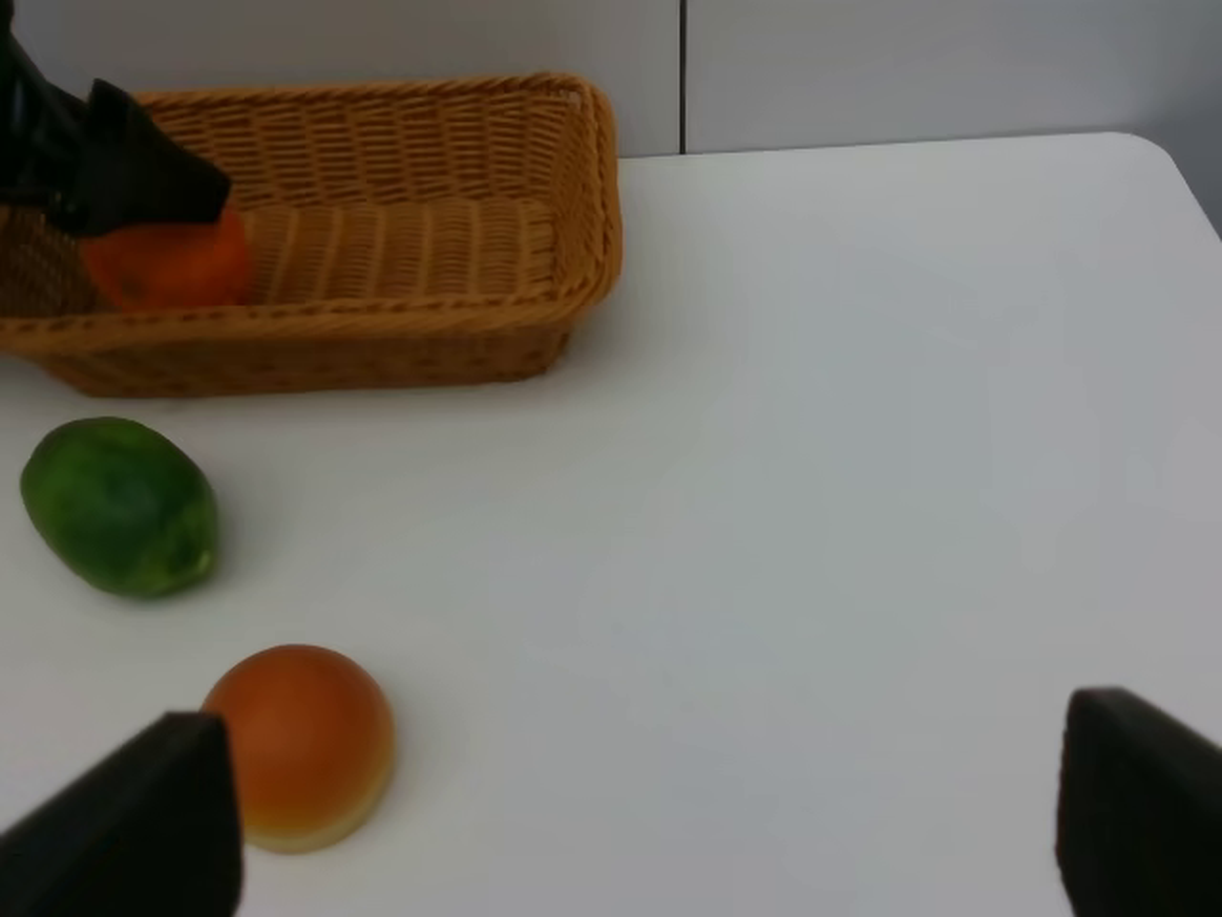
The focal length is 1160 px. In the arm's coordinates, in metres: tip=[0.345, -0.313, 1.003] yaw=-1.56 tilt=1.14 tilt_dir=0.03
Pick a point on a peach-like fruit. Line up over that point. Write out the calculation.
Peach-like fruit: at (300, 744)
Spot straight below the gripper: below the picture
Gap right in the picture ≈ -0.106 m
Gap up in the picture ≈ 0.130 m
Picture right, in the arm's axes = (cos(yaw), sin(yaw)) = (cos(-1.56), sin(-1.56)) = (0.011, -1.000)
Picture up, in the arm's axes = (-sin(yaw), cos(yaw)) = (1.000, 0.011)
Move = gap right × picture right + gap up × picture up = -0.106 × (0.011, -1.000) + 0.130 × (1.000, 0.011) = (0.129, 0.107) m
New position = tip + move = (0.345, -0.313) + (0.129, 0.107) = (0.474, -0.206) m
Distance to move = √(0.129² + 0.107²) = 0.168 m
Already lined up (within 0.02 m)? 0.168 ≥ 0.02, so no
